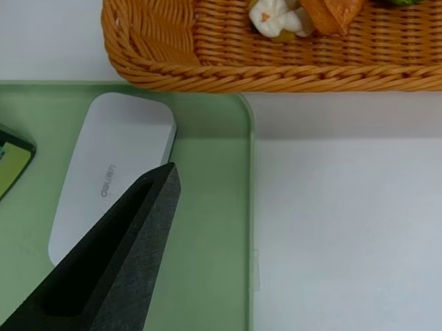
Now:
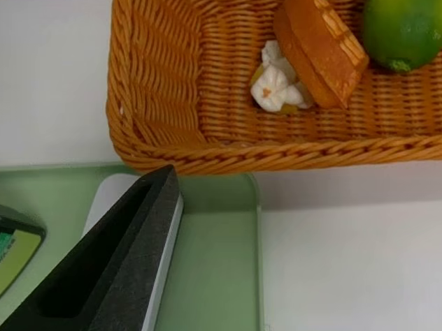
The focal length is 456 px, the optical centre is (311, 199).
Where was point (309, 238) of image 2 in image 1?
[300, 168]
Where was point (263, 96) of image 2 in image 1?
[261, 20]
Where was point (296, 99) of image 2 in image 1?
[295, 25]
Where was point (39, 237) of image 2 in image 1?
[29, 153]
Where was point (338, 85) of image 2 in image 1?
[339, 10]
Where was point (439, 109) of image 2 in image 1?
[436, 47]
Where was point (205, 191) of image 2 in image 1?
[198, 117]
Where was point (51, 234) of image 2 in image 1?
[41, 152]
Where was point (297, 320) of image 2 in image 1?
[285, 247]
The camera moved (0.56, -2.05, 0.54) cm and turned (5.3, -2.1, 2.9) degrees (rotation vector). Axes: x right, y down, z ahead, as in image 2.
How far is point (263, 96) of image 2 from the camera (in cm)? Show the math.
Same point in image 1: (261, 20)
Lens distortion: small
Without the rotation = (261, 20) rotated by (-5.3, 2.1, -2.9) degrees = (272, 70)
Parallax in y = 70 - 96 = -26 px
Pixels from centre = 70 - 199 = -129 px
Depth = (focal length * move down - pixels from centre * move ahead) / parallax = (456 * (-2.05) - (-129) * 0.54) / (-26) = (-934.8 - (-69.66)) / (-26) = -865.14 / (-26) = 33.3 cm
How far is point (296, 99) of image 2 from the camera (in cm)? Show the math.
Same point in image 1: (295, 25)
Lens distortion: small
Without the rotation = (295, 25) rotated by (-5.3, 2.1, -2.9) degrees = (304, 72)
Parallax in y = 72 - 99 = -27 px
Pixels from centre = 72 - 199 = -127 px
Depth = (focal length * move down - pixels from centre * move ahead) / parallax = (456 * (-2.05) - (-127) * 0.54) / (-27) = (-934.8 - (-68.58)) / (-27) = -866.22 / (-27) = 32.1 cm
